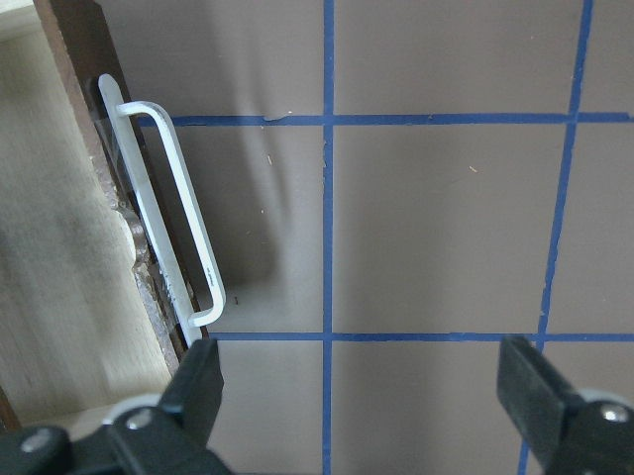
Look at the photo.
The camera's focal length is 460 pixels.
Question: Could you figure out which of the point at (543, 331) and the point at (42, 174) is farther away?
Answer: The point at (543, 331)

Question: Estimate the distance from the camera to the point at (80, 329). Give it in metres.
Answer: 0.450 m

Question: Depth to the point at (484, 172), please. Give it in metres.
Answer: 0.463 m

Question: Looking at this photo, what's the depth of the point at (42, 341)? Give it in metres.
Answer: 0.454 m

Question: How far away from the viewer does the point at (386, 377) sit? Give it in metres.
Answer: 0.531 m

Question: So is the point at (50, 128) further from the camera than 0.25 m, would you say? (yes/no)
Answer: Yes

